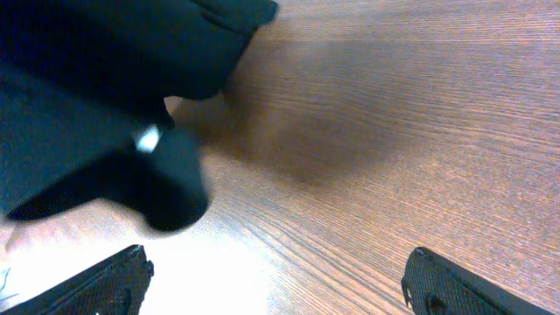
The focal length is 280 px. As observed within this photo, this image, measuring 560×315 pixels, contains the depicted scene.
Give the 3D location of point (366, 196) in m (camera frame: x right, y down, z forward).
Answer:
(0.089, 0.040, 0.284)

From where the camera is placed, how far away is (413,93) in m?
0.294

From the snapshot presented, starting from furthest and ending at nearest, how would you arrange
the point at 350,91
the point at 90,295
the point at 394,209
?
1. the point at 350,91
2. the point at 394,209
3. the point at 90,295

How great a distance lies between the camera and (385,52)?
328 millimetres

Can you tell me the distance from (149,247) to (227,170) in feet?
0.591

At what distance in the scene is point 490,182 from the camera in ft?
0.763

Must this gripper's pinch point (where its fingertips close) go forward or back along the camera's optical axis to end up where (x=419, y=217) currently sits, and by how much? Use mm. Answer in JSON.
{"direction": "forward", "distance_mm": 157}

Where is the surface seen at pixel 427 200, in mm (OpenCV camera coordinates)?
(134, 40, 253)

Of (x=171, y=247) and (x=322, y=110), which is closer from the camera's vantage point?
(x=322, y=110)

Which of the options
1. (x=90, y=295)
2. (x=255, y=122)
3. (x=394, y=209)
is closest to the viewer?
(x=90, y=295)

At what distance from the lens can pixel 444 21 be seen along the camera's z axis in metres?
0.302

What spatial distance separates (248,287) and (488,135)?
285mm

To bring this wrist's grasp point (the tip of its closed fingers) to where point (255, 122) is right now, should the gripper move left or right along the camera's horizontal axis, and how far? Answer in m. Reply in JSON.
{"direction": "left", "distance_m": 0.030}

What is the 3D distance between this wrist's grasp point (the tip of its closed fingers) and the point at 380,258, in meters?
0.197

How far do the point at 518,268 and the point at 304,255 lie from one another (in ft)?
0.578

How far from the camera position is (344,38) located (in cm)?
36.7

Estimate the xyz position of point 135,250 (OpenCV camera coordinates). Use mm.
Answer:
(-44, 29, 87)

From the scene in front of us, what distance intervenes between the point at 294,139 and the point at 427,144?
15.0cm

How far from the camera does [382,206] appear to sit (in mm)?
272

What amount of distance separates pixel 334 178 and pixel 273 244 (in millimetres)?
102

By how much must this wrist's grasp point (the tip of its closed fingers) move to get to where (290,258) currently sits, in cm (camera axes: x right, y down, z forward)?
(1.4, 7.5, 21.1)

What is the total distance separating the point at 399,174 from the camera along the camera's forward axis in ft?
0.899

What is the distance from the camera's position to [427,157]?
0.265m

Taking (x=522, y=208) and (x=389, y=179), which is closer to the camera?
(x=522, y=208)

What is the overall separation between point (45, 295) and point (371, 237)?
0.254 m

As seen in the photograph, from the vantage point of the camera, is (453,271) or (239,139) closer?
(453,271)

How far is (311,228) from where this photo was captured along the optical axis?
11.96 inches
